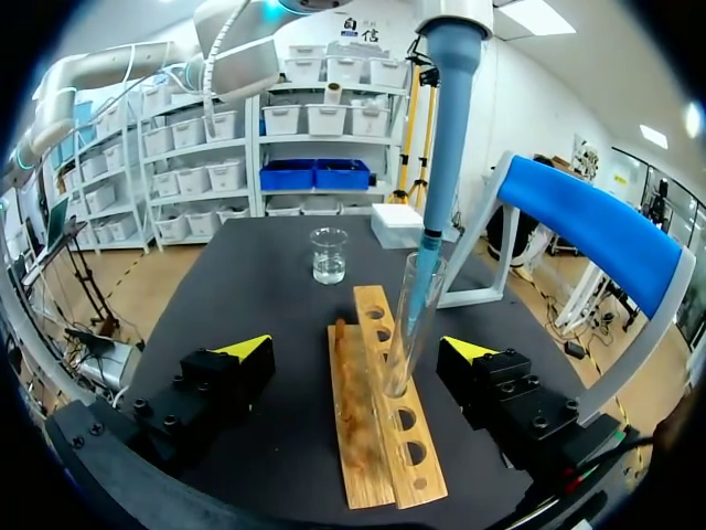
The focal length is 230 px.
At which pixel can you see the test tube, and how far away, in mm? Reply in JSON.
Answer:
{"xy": [400, 368], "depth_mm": 142}

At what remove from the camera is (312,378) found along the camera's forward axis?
0.835 ft

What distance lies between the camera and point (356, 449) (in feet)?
0.55

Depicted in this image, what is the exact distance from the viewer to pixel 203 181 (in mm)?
1583

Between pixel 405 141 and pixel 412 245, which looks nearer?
pixel 412 245

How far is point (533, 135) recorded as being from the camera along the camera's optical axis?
2146 millimetres

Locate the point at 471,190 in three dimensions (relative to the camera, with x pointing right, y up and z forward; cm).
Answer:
(137.5, 81.1, 249.2)

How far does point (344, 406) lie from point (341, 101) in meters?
2.04

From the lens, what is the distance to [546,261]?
7.067 ft

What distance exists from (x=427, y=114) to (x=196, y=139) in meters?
2.15

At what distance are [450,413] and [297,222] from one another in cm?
58.0

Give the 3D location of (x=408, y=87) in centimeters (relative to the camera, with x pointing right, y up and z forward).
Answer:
(39.2, 130.4, 141.1)

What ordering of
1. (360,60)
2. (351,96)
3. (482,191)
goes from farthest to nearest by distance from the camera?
(482,191) → (351,96) → (360,60)

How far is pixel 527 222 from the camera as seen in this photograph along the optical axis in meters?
1.14

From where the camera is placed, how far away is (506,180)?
10.14 inches

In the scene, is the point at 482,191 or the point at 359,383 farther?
the point at 482,191

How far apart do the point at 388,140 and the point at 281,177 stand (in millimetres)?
867

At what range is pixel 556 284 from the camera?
5.751ft
